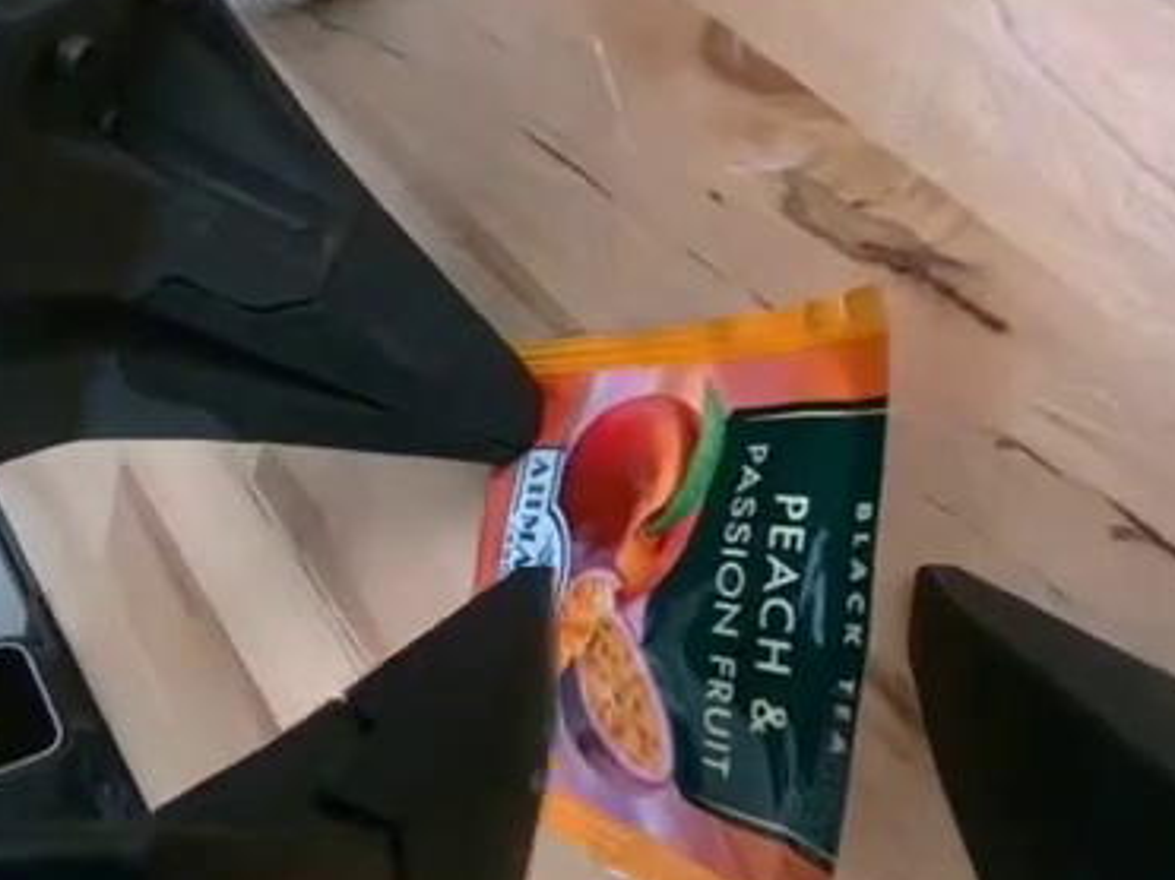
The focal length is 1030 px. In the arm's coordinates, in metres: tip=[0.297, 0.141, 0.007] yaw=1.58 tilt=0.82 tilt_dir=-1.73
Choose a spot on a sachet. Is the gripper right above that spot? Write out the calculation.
Sachet: at (701, 618)
Going straight down, the gripper lands at: (782, 590)
Gap right in the picture ≈ -0.010 m
Gap up in the picture ≈ -0.006 m
Picture right, in the arm's axes = (cos(yaw), sin(yaw)) = (cos(1.58), sin(1.58)) = (-0.009, 1.000)
Picture up, in the arm's axes = (-sin(yaw), cos(yaw)) = (-1.000, -0.009)
Move = gap right × picture right + gap up × picture up = -0.010 × (-0.009, 1.000) + (-0.006) × (-1.000, -0.009) = (0.006, -0.010) m
Goal = tip + move = (0.297, 0.141) + (0.006, -0.010) = (0.303, 0.131) m
Distance to move = √(0.006² + (-0.010)²) = 0.012 m
Lined up (within 0.02 m)? 0.012 < 0.02, so yes
